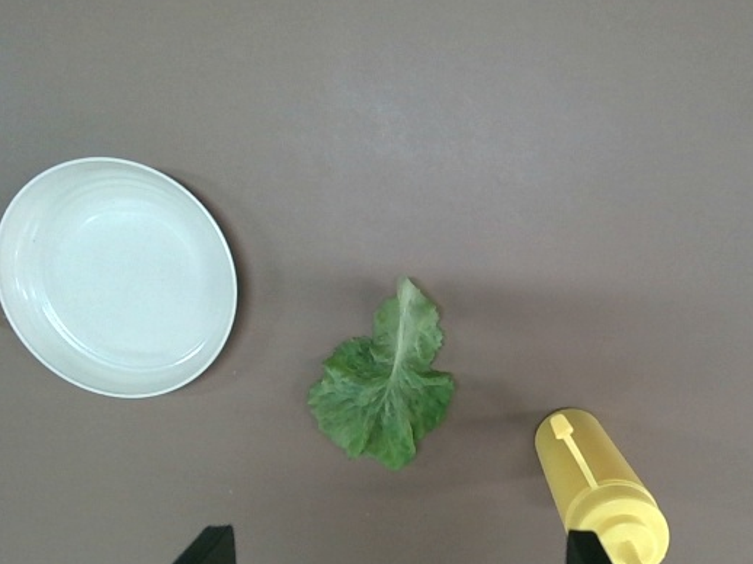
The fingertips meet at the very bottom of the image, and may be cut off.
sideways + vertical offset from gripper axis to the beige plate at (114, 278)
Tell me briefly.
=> Move 268 millimeters left and 74 millimeters up.
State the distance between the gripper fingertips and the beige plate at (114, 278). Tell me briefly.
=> About 429 millimeters from the beige plate at (114, 278).
